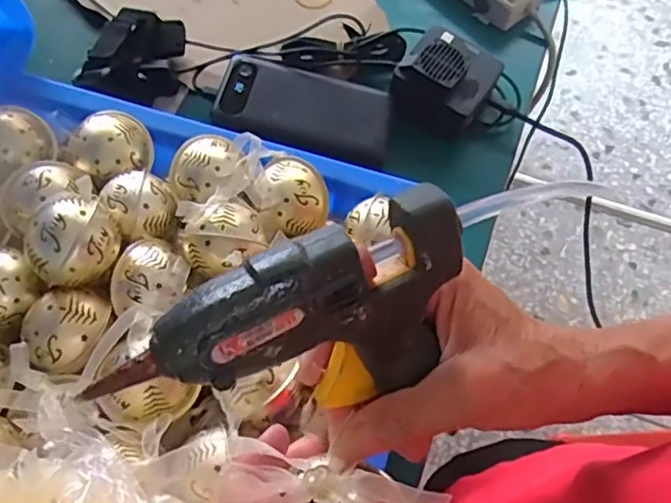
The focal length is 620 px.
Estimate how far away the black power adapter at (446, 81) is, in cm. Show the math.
Edges: (465, 39), (419, 123)
Real size ≈ 8.4 cm
Size in pixels = √((465 - 419)² + (123 - 39)²) = 96 px
Distance = focal length × real size / size in pixels = 620 × 8.4 / 96 = 54.2 cm
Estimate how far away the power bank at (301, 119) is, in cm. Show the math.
Edges: (219, 88), (388, 134)
Real size ≈ 15.3 cm
Size in pixels = √((388 - 219)² + (134 - 88)²) = 175 px
Distance = focal length × real size / size in pixels = 620 × 15.3 / 175 = 54.2 cm
